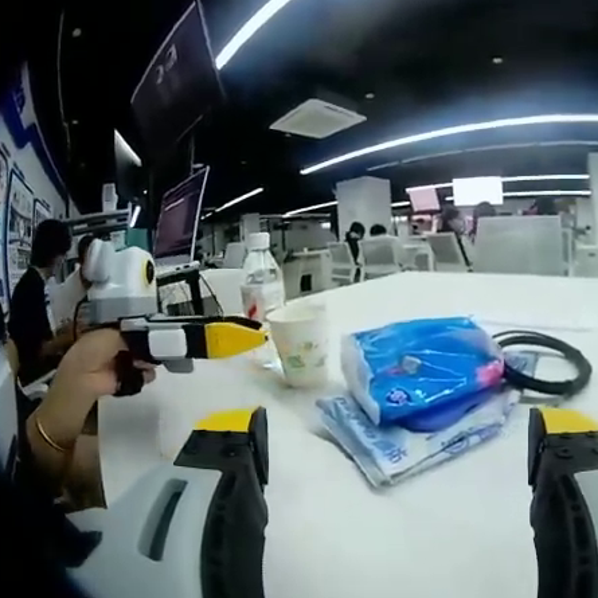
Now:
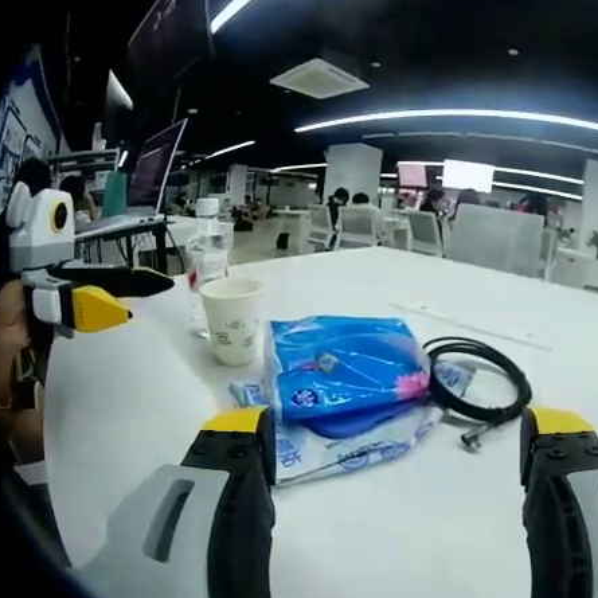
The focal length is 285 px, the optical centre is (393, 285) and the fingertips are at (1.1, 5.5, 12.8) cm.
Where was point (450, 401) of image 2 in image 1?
[526, 382]
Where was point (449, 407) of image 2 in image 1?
[525, 388]
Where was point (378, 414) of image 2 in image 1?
[465, 404]
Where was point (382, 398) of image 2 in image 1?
[468, 388]
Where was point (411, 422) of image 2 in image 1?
[495, 406]
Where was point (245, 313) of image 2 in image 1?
[316, 334]
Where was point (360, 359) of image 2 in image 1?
[440, 357]
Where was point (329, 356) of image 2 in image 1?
[411, 358]
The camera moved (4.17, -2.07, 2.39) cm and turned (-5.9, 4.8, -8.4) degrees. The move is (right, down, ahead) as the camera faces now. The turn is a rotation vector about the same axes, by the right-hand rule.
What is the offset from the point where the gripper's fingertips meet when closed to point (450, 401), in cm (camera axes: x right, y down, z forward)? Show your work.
Match in image 1: (526, 382)
Lens distortion: too large to triangulate
Depth by eye ≈ 23.6 cm
Right of the camera ≈ 5.1 cm
Down from the camera ≈ 10.3 cm
Offset = (right, down, depth) - fingertips = (5.1, 10.3, 23.6) - (1.1, 5.5, 12.8) = (4.0, 4.8, 10.8) cm
Between the fingers? no
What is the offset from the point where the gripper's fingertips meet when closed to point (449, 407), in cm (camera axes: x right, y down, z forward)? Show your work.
Match in image 1: (525, 388)
Lens distortion: too large to triangulate
Depth by eye ≈ 23.5 cm
Right of the camera ≈ 5.0 cm
Down from the camera ≈ 10.9 cm
Offset = (right, down, depth) - fingertips = (5.0, 10.9, 23.5) - (1.1, 5.5, 12.8) = (3.9, 5.4, 10.7) cm
Between the fingers? no
